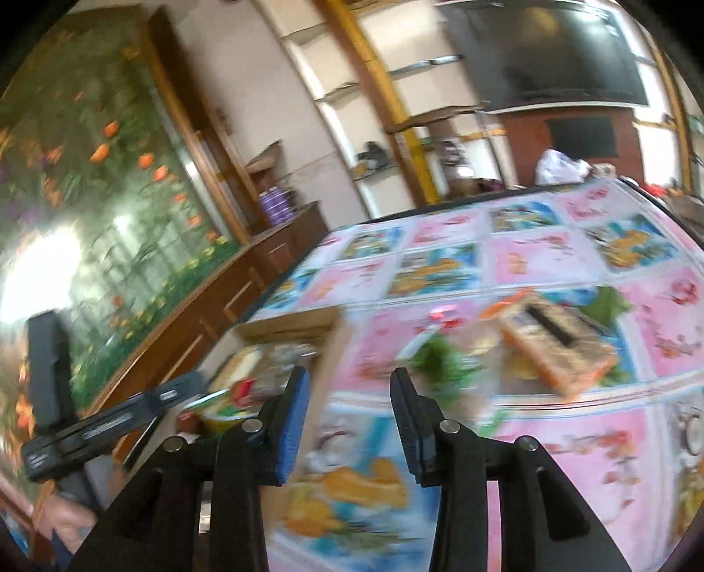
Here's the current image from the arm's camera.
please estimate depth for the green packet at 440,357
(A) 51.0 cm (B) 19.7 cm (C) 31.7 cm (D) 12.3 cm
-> (B) 19.7 cm
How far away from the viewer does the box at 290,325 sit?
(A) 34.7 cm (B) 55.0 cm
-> (A) 34.7 cm
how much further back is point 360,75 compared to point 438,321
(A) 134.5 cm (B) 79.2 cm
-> (B) 79.2 cm
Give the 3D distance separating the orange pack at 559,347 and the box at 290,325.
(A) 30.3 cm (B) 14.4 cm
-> (A) 30.3 cm
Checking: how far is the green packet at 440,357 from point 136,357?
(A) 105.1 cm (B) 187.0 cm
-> (A) 105.1 cm
